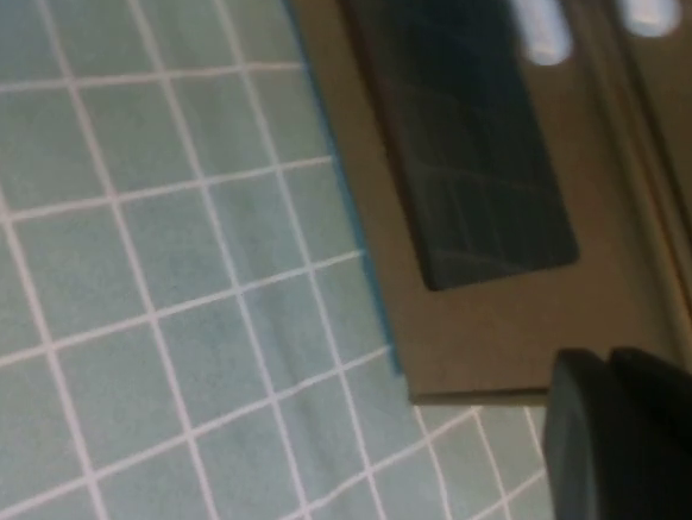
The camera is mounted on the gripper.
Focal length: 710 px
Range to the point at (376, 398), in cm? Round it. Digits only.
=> 34
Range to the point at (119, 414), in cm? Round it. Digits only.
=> 26
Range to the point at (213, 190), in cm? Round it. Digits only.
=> 31
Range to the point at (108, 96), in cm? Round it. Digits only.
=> 29
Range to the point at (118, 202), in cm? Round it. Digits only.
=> 28
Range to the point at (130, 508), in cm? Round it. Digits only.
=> 26
